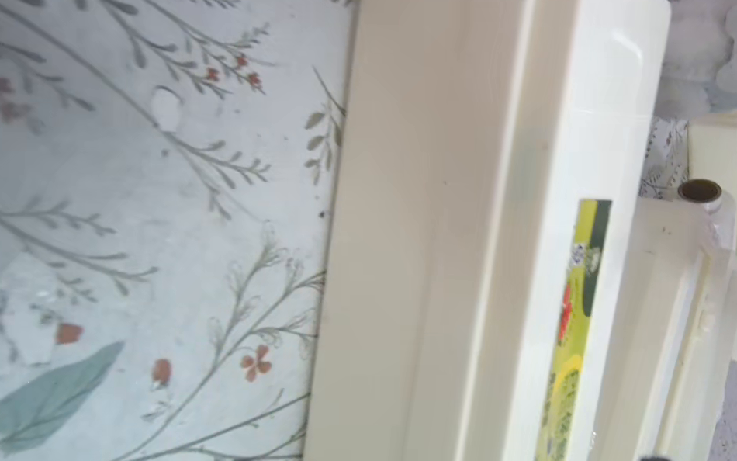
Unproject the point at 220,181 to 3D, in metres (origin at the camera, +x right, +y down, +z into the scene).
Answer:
(-0.044, -0.015, 0.173)

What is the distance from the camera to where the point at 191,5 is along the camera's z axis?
0.152 meters

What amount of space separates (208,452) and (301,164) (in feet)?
0.315

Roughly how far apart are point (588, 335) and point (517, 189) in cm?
6.7

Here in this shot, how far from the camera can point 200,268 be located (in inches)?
6.92

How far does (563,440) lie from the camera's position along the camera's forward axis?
0.179 metres

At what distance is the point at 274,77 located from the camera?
0.176 m

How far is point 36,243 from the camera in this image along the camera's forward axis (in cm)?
14.2

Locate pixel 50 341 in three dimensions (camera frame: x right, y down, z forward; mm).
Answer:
(-78, 25, 151)

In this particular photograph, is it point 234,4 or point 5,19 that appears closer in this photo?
point 5,19

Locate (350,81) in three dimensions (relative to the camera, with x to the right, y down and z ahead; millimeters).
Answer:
(-6, -53, 197)

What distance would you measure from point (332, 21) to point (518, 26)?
0.073m

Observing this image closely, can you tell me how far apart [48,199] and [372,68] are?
0.099m

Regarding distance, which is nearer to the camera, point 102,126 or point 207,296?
point 102,126

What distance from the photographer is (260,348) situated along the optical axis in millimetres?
197

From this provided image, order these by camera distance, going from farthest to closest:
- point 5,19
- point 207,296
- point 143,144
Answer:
point 207,296 > point 143,144 > point 5,19

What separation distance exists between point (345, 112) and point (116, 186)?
3.15 inches

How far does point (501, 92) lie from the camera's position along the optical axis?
14.3 centimetres

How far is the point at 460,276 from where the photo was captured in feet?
0.517

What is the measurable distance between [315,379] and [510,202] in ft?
0.357

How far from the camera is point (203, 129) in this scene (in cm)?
16.5

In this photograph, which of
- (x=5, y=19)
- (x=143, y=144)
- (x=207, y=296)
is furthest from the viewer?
(x=207, y=296)

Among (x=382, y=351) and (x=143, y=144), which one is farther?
(x=382, y=351)
